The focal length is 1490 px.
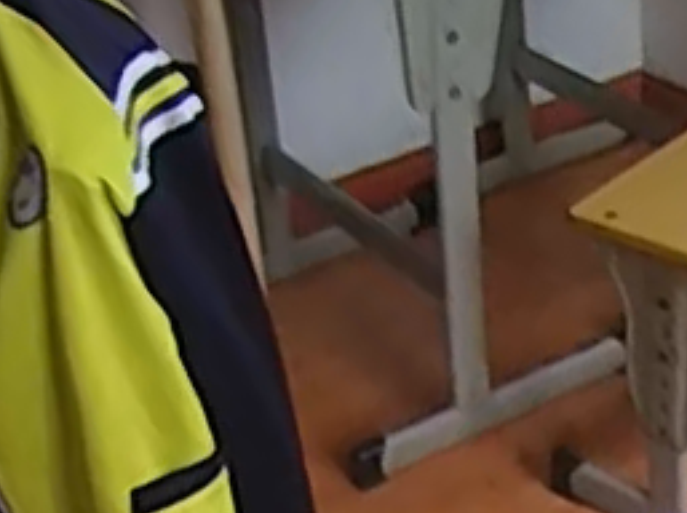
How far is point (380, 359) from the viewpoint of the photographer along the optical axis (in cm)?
182.3

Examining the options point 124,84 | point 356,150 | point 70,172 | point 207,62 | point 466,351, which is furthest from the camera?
point 356,150

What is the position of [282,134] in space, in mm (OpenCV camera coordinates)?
(-79, -158, 1957)

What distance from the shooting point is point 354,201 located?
6.639 feet

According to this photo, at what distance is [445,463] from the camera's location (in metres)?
1.659

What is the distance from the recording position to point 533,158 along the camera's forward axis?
7.095 ft

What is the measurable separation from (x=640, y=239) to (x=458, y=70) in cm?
27.0

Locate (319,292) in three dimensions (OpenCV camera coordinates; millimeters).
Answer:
(-30, 45, 1874)

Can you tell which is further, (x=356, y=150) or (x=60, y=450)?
(x=356, y=150)

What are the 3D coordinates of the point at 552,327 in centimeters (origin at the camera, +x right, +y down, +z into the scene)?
(25.7, 8.7, 182.4)

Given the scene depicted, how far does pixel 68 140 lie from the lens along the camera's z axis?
85.6cm

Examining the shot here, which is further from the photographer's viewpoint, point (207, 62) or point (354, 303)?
point (354, 303)

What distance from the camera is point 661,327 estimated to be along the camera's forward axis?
1.410 m

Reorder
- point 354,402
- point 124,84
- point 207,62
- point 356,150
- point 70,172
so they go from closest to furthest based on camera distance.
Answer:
point 70,172 → point 124,84 → point 207,62 → point 354,402 → point 356,150

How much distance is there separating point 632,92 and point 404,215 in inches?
17.61

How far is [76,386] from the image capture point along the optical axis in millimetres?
905

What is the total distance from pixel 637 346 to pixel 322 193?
0.722 metres

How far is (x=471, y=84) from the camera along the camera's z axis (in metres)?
1.495

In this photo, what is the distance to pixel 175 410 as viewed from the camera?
3.084 feet

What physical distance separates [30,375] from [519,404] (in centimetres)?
86.9

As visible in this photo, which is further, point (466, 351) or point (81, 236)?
point (466, 351)

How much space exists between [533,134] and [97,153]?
135.4 centimetres

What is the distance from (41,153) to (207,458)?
9.69 inches
